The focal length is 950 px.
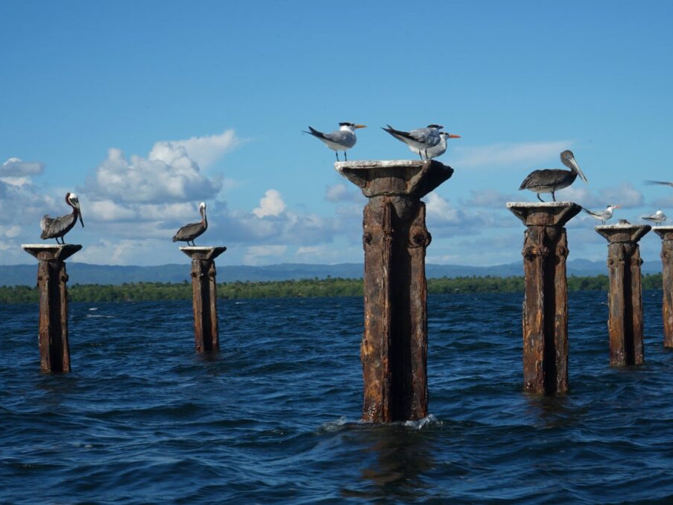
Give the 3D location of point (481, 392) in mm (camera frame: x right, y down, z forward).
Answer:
(2780, 2688, 18195)

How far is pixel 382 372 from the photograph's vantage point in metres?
11.9

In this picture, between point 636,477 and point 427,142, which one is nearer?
point 636,477

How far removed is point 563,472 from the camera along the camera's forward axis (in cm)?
1161

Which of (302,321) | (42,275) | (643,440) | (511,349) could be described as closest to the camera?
(643,440)

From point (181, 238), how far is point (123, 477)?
1765 centimetres

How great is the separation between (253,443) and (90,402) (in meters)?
5.57

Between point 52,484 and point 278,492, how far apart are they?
282 cm

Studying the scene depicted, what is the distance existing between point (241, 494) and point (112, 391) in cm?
979

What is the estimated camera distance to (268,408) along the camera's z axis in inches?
679

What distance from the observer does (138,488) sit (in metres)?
11.2

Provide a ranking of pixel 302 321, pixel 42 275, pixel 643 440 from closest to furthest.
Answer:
1. pixel 643 440
2. pixel 42 275
3. pixel 302 321

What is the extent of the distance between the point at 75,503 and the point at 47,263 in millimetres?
10983

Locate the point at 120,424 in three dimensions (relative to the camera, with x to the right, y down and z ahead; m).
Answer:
(-3.55, 2.83, 15.59)

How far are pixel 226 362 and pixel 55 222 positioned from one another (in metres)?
6.22

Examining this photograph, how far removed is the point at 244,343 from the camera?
35.1 metres

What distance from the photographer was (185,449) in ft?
44.2

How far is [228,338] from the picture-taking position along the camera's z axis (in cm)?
3843

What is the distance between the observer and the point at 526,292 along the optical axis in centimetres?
1551

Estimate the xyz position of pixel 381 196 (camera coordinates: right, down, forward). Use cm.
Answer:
(57, -71, 1203)

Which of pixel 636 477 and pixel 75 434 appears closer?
pixel 636 477

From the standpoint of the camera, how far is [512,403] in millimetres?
16383

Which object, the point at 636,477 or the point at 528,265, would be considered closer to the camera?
the point at 636,477
